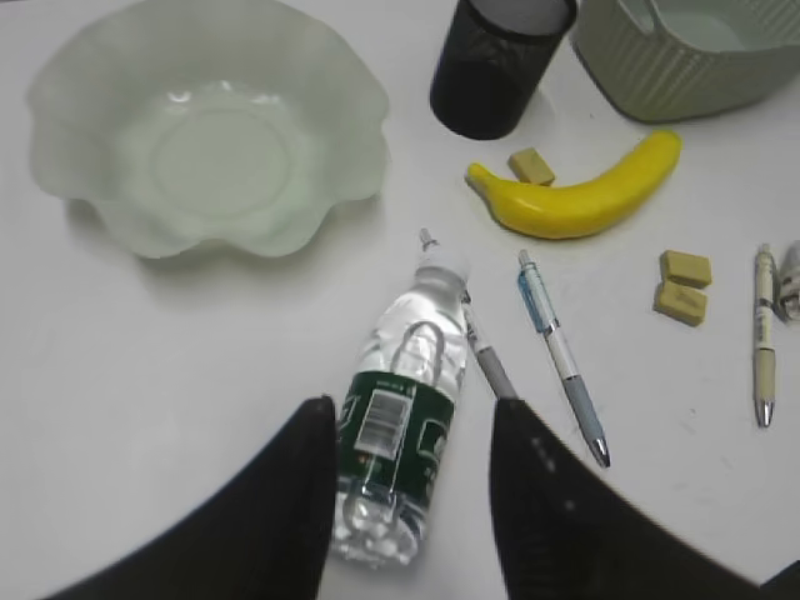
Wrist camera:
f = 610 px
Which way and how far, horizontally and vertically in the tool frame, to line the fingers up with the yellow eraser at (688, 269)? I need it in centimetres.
Right by 19.7 cm and down by 7.8 cm.
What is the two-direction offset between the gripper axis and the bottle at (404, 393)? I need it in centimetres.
Left by 0.1 cm and down by 9.4 cm.
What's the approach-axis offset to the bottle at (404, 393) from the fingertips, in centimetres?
16.7 cm.
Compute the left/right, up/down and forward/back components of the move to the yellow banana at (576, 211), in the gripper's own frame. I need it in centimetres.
Right by 11.5 cm, down by 3.6 cm and forward by 30.6 cm.
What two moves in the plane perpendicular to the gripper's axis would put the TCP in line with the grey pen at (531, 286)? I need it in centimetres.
Right by 8.3 cm and down by 8.1 cm.
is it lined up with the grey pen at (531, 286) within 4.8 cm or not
No.
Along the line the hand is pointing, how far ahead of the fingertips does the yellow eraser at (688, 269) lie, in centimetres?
30.6 cm.
